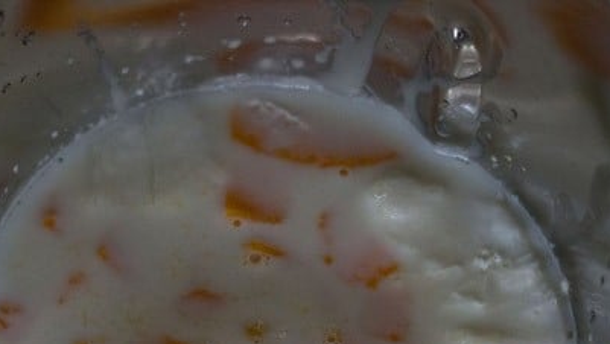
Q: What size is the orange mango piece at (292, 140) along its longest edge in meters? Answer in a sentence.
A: I make the orange mango piece at (292, 140) about 0.027 m.
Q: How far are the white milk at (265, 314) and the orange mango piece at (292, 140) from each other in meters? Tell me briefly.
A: Approximately 0.036 m.
